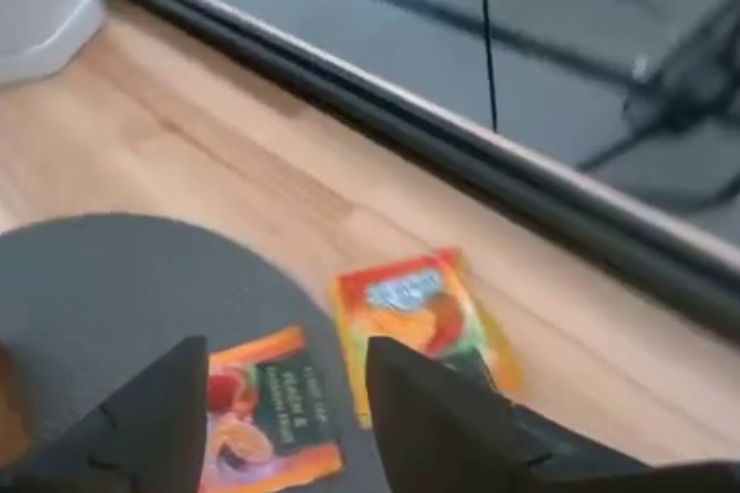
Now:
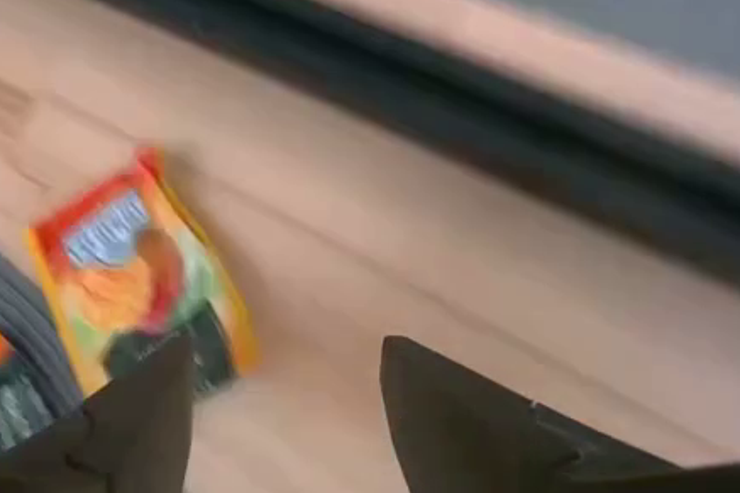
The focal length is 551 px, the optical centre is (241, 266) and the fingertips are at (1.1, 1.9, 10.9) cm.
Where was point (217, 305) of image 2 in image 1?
[484, 352]
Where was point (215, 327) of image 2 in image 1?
[480, 364]
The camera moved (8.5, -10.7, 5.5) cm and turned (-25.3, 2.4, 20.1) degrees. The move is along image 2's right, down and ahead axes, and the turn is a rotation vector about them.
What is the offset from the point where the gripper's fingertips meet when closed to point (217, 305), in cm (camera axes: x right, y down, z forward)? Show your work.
In image 1: (484, 352)
Lens distortion: small
Corrected for the turn = (484, 352) rotated by (25.3, -2.4, -20.1) degrees = (443, 18)
Disparity in y = 18 - 305 = -287 px
Pixels from centre = 18 - 266 = -248 px
Depth = (focal length × move down - pixels from centre × move ahead) / disparity = (551 × (-10.7) - (-248) × 5.5) / (-287) = (-5895.7 - (-1364)) / (-287) = -4531.7 / (-287) = 15.8 cm
Right of the camera = (x - centre x) × depth / focal length = (217 - 241) × 15.8 / 551 = -0.7 cm
Down from the camera = (y - centre y) × depth / focal length = (305 - 266) × 15.8 / 551 = 1.1 cm
From the fingertips = (right, down, depth) - fingertips = (-0.7, 1.1, 15.8) - (1.1, 1.9, 10.9) = (-1.8, -0.8, 4.9) cm
Between the fingers? no
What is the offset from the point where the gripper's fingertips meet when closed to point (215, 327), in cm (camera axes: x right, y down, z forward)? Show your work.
In image 1: (480, 364)
Lens distortion: small
Corrected for the turn = (480, 364) rotated by (25.3, -2.4, -20.1) degrees = (441, 32)
Disparity in y = 32 - 327 = -295 px
Pixels from centre = 32 - 266 = -234 px
Depth = (focal length × move down - pixels from centre × move ahead) / disparity = (551 × (-10.7) - (-234) × 5.5) / (-295) = (-5895.7 - (-1287)) / (-295) = -4608.7 / (-295) = 15.6 cm
Right of the camera = (x - centre x) × depth / focal length = (215 - 241) × 15.6 / 551 = -0.7 cm
Down from the camera = (y - centre y) × depth / focal length = (327 - 266) × 15.6 / 551 = 1.7 cm
From the fingertips = (right, down, depth) - fingertips = (-0.7, 1.7, 15.6) - (1.1, 1.9, 10.9) = (-1.8, -0.2, 4.7) cm
Between the fingers? no
